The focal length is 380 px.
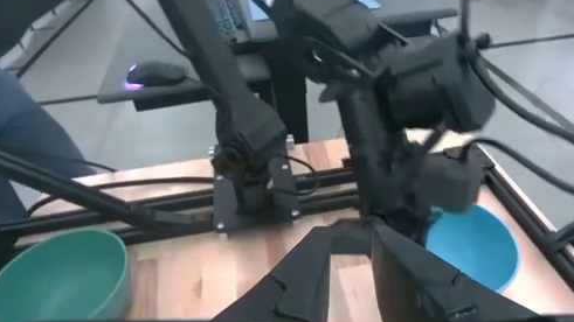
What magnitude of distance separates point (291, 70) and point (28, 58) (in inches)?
133.74

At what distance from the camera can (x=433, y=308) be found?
2.42 inches

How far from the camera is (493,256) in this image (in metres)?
0.418

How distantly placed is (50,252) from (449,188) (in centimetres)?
46.5

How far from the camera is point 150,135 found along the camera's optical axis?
2.306 m

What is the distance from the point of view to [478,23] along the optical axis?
3.299 metres

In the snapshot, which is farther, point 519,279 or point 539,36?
point 539,36

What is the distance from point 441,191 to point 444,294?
0.879ft

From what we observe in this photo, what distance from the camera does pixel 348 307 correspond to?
44.4cm

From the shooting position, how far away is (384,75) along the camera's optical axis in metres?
0.305

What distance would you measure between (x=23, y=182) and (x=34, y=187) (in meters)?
0.012

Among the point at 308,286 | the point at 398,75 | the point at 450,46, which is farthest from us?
the point at 398,75

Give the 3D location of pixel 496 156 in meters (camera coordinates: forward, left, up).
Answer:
(1.916, -1.101, 0.022)

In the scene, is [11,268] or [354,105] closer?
[354,105]

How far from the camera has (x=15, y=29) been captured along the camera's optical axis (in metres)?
3.460

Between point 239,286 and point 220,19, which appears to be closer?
point 239,286

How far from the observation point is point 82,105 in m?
2.683

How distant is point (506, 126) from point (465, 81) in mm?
2178

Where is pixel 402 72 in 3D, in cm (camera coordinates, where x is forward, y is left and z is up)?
(29.9, -9.3, 7.0)

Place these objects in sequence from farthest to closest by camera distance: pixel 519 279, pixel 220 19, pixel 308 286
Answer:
pixel 220 19
pixel 519 279
pixel 308 286

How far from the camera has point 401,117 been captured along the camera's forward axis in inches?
12.16

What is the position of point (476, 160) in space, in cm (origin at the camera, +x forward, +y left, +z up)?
(31.8, -16.5, 0.1)

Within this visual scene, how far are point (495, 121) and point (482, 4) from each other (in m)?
2.144
